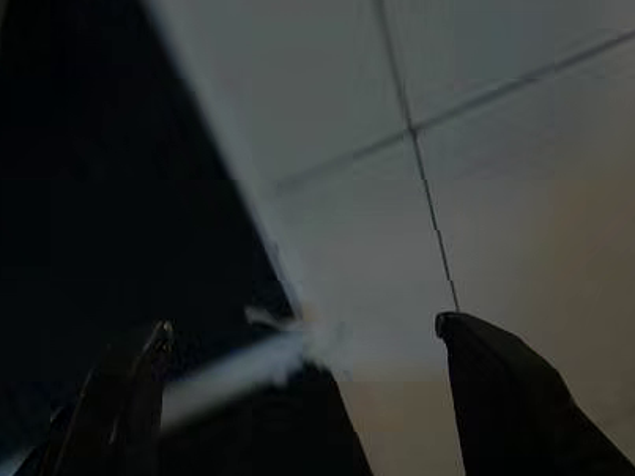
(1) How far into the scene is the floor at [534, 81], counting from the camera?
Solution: 76.3 centimeters.
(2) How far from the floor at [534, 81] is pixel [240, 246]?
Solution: 38.8 centimeters.
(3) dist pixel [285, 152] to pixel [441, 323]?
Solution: 58.5 centimeters.
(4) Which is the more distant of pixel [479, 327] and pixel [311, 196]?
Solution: Pixel [311, 196].
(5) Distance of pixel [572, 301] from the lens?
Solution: 89.4 centimeters.
